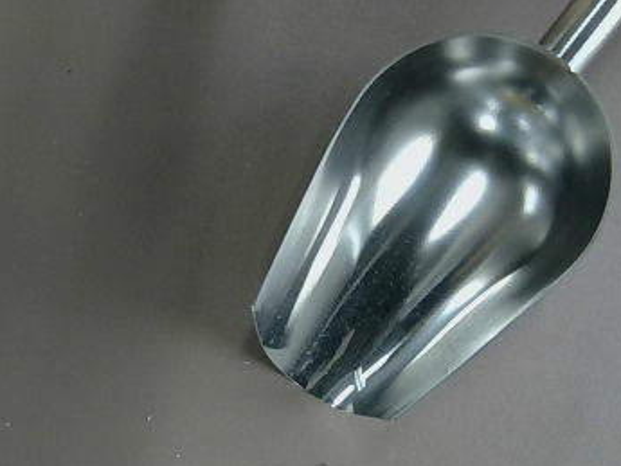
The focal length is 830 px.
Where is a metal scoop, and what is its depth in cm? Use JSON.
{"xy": [456, 197], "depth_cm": 30.5}
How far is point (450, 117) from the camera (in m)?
0.299
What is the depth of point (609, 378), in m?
0.337
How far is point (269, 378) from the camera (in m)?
0.329
